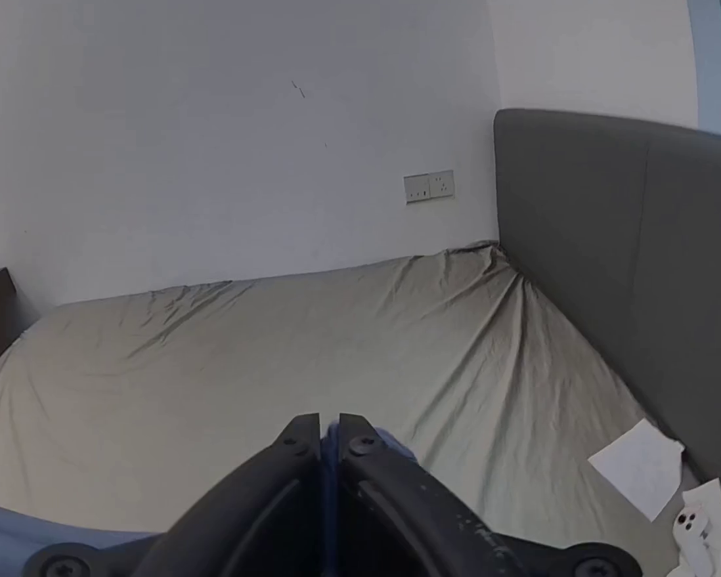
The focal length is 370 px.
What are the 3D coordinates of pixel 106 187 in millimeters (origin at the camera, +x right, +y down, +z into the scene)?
(-976, -374, 1172)

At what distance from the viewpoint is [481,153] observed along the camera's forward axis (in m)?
1.210

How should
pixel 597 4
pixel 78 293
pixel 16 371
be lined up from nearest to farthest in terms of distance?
pixel 597 4 < pixel 16 371 < pixel 78 293

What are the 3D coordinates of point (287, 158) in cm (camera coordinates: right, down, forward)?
(-24.5, -43.6, 118.4)

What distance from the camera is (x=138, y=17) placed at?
901 mm

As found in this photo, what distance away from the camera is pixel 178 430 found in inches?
28.12

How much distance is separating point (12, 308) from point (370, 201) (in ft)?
6.094

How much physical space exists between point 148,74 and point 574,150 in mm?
1325

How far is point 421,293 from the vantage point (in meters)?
1.119

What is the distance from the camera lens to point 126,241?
4.191 feet

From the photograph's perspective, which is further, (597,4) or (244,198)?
(244,198)

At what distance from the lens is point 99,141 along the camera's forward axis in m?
1.090

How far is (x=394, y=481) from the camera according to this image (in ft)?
0.247

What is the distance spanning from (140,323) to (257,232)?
0.536 metres

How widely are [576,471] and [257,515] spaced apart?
64.5 cm

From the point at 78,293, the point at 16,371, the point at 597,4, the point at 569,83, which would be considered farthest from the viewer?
the point at 78,293

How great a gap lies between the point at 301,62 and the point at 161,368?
1.030 metres

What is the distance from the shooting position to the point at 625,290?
61.2 cm

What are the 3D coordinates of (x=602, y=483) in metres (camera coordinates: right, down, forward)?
(0.396, 0.324, 0.477)

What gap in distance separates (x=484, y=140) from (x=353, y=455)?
1.309 meters

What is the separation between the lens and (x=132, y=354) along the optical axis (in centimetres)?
98.8

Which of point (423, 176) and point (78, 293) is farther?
point (78, 293)

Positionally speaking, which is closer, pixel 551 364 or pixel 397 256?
pixel 551 364
